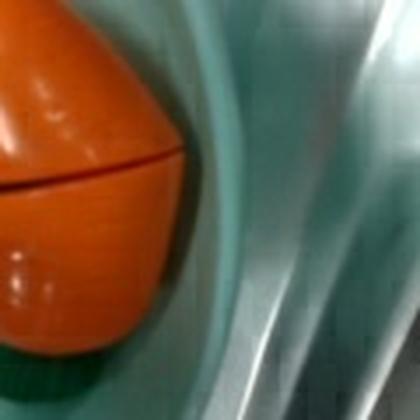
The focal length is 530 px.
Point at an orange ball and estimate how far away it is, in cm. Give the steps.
Position in the image: (92, 166)
Edge pixels: (92, 33), (92, 348)
Span in the image = 348 - 33 = 315 px
Physical span ~ 4.7 cm
Depth = focal length * physical span / span in the image = 530 * 4.7 / 315 = 7.9 cm
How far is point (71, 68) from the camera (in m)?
0.073
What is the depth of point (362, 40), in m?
0.088
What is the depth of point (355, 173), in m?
0.093
